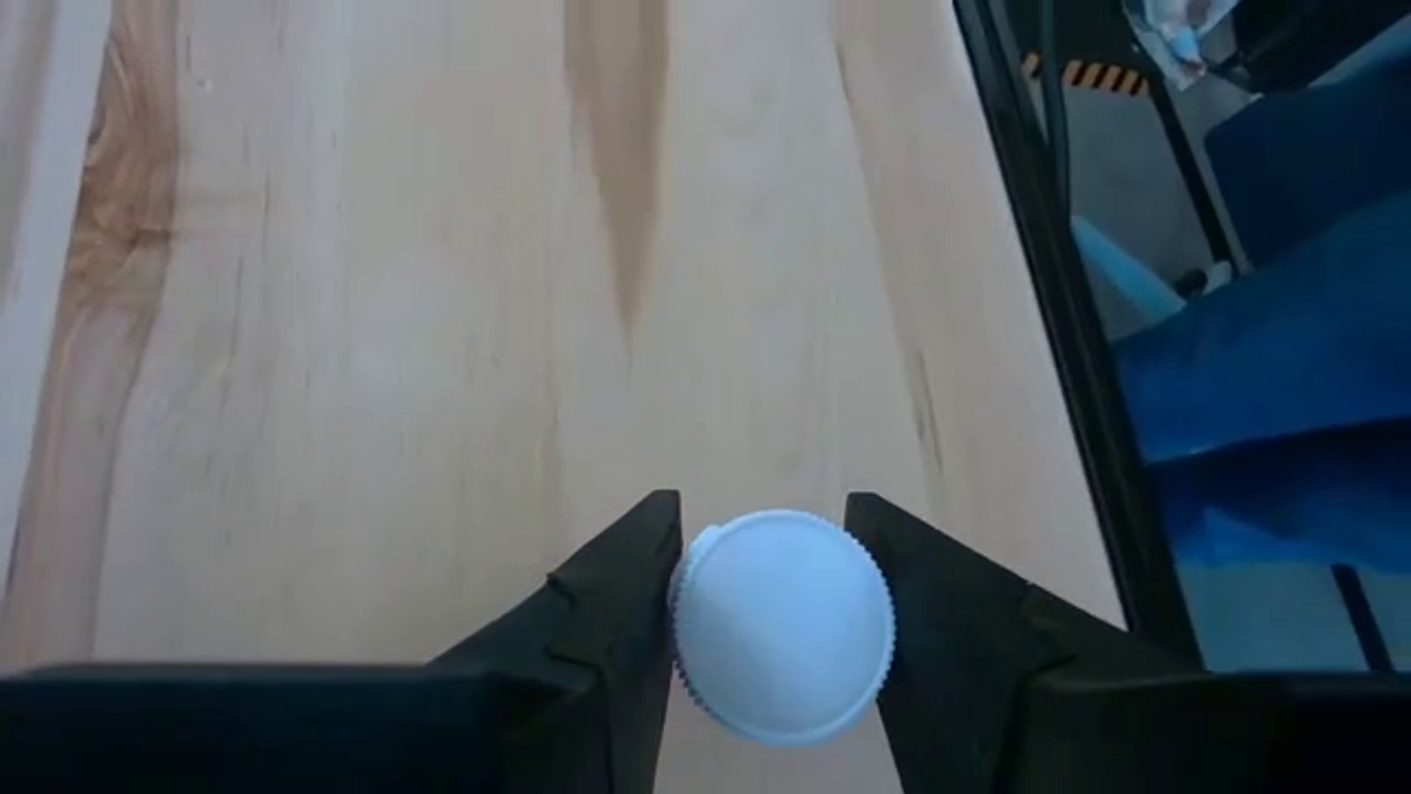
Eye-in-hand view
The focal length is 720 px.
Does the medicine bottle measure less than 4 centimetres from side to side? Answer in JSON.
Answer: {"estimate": true}
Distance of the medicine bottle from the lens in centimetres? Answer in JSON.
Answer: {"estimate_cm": 8.3}
